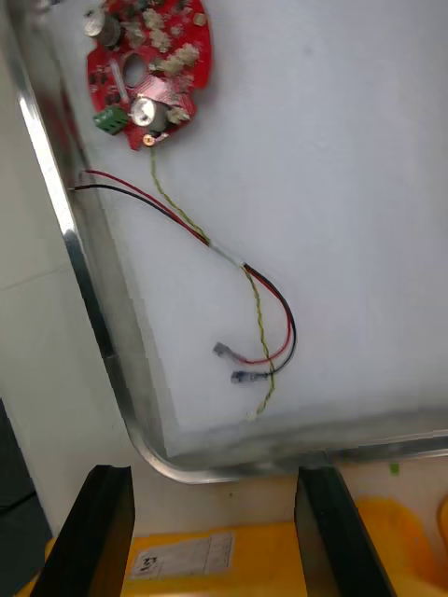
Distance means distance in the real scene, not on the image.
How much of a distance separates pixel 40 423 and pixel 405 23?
0.36 metres

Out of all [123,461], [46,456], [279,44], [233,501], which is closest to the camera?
[279,44]

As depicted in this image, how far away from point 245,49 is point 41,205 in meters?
0.17

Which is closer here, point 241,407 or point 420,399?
point 420,399

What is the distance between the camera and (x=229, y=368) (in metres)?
0.23

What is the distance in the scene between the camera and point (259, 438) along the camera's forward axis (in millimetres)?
230

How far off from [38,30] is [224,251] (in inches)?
7.47

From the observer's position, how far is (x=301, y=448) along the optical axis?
21.1cm

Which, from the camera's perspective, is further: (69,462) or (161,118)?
(69,462)

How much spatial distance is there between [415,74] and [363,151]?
0.04 m

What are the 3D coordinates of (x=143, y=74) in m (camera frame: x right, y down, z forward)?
(-0.044, -0.135, 0.220)

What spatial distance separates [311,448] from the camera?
209mm

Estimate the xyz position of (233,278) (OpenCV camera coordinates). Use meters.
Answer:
(0.011, -0.012, 0.228)

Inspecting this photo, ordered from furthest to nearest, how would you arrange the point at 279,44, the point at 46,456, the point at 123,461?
the point at 46,456
the point at 123,461
the point at 279,44

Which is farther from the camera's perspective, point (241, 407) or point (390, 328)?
point (241, 407)

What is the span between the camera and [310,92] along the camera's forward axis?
0.20m

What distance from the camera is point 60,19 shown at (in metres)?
0.23

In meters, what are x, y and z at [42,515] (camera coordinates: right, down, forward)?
(-0.146, 0.183, 0.307)

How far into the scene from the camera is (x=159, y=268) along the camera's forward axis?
24.1cm

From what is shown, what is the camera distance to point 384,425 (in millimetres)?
202

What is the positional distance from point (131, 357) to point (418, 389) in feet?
0.57

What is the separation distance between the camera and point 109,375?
23.3 cm

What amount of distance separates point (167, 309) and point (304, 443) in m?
0.12
